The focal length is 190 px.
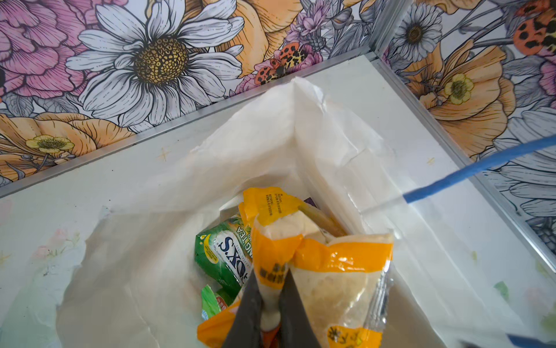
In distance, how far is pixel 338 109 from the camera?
5.12 inches

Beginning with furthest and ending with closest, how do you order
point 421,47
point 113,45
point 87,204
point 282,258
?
point 421,47 → point 87,204 → point 113,45 → point 282,258

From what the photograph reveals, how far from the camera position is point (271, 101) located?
0.142m

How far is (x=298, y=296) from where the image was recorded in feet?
0.240

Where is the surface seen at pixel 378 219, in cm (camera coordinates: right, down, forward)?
(7.8, 3.5, 14.1)

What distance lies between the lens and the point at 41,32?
0.267 m

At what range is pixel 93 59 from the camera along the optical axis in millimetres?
318

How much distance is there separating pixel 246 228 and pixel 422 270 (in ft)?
0.734

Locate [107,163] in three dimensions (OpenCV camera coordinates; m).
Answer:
(-0.361, -0.009, 0.432)

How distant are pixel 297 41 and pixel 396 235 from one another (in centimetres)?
46.9

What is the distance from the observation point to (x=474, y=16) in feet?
1.260

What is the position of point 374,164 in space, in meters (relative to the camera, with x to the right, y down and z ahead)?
(0.067, -0.002, 0.127)

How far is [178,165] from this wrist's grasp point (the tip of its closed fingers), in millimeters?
91

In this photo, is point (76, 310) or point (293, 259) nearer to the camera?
point (293, 259)

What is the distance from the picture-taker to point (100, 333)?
125mm

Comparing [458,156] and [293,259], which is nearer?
[293,259]

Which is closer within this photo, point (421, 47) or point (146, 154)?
point (146, 154)

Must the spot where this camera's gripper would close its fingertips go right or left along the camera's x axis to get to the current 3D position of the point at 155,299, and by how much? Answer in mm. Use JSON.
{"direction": "left", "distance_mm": 101}

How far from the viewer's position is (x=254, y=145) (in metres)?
0.173

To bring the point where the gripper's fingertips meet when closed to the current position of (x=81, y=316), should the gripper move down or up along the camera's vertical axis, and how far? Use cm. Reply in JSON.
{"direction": "down", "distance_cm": 3.6}

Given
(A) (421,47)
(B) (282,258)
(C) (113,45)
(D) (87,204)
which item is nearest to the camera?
(B) (282,258)

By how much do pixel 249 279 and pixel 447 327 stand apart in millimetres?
127

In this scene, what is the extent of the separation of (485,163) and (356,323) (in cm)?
9.2

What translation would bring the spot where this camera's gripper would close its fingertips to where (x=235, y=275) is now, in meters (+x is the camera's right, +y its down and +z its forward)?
(-0.047, 0.087, 0.173)

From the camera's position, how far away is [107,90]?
365mm

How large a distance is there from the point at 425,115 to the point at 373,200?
0.522 metres

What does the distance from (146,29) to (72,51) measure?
11.3cm
